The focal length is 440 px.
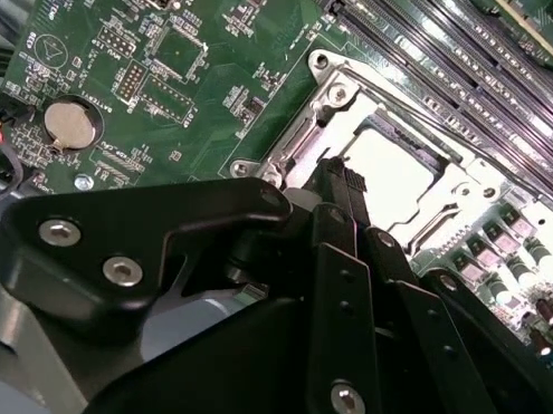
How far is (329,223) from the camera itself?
11.7 centimetres

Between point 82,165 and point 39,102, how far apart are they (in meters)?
0.030

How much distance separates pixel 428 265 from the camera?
21.1 centimetres

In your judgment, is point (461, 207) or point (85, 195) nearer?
point (85, 195)

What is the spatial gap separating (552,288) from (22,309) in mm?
231

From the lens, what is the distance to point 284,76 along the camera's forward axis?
172 mm

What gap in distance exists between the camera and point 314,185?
0.513 ft

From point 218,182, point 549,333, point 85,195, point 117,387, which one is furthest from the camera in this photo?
point 549,333

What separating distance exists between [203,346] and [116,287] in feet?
0.055

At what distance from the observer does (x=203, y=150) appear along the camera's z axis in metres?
0.188

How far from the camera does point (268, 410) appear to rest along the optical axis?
0.067 metres

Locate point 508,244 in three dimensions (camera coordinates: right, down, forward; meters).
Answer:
(0.106, 0.017, 0.195)

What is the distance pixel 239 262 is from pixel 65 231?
4.4 cm

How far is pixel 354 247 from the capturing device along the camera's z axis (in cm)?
11.3

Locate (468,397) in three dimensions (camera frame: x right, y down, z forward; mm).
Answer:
(33, 33, 73)

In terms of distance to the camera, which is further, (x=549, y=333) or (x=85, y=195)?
(x=549, y=333)

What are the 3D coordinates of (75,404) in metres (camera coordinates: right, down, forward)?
(-0.030, 0.029, 0.066)

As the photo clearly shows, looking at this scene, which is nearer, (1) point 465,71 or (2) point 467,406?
(2) point 467,406

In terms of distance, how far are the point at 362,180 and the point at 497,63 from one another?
69 mm

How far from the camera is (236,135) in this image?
0.606 ft

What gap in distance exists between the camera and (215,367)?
7.0 cm

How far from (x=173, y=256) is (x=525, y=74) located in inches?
5.89

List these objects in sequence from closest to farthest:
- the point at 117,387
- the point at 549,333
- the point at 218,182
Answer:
the point at 117,387, the point at 218,182, the point at 549,333
